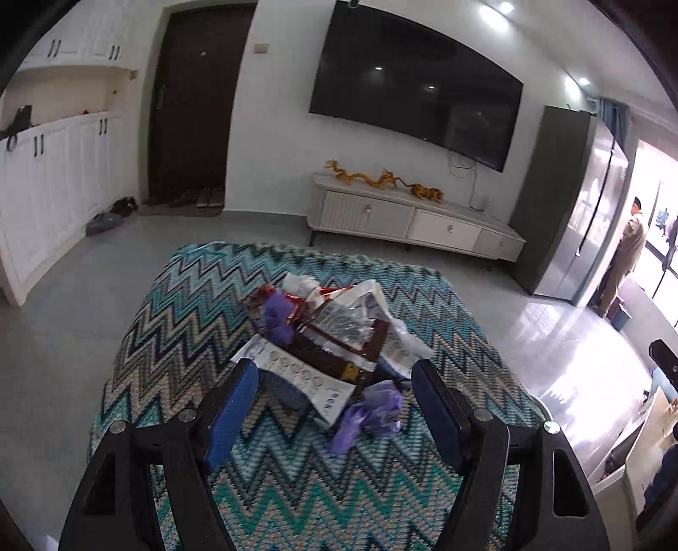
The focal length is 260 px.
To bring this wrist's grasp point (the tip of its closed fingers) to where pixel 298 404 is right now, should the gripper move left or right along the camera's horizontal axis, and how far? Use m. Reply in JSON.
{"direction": "left", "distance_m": 0.037}

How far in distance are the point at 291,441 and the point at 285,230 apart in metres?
1.627

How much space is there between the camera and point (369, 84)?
1199 millimetres

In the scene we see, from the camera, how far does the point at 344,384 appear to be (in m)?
0.255

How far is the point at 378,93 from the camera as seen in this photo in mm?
1242

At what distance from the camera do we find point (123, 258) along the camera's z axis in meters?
1.148

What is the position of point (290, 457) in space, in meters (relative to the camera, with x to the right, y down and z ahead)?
(-0.043, 0.158, 0.216)

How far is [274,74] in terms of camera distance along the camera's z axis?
1.137m

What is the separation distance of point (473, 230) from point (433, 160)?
1.912ft

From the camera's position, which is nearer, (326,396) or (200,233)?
(326,396)

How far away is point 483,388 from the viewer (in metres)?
0.327

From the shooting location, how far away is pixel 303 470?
208 mm

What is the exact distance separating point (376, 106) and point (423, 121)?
1.121 feet

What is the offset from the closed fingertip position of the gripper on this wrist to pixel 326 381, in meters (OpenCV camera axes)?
(-0.008, 0.053, 0.125)

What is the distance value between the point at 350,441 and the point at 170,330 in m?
0.265

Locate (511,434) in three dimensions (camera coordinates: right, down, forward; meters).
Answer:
(0.059, 0.046, 0.063)

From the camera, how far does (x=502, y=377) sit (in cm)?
34.7

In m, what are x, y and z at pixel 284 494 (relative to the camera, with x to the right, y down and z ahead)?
(-0.045, 0.182, 0.184)

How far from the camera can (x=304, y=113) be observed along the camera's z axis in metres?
1.321

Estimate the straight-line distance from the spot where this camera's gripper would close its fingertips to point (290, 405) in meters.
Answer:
0.161

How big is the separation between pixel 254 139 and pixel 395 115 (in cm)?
90.8

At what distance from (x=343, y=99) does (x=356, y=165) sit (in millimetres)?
466

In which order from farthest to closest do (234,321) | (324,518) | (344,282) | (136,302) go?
(136,302)
(344,282)
(234,321)
(324,518)

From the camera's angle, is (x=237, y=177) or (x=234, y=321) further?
(x=237, y=177)

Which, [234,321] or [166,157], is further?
[166,157]

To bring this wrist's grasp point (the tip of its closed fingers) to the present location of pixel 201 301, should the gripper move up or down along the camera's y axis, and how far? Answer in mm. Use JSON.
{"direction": "up", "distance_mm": 26}

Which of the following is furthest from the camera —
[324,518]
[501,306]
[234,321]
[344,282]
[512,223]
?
[512,223]
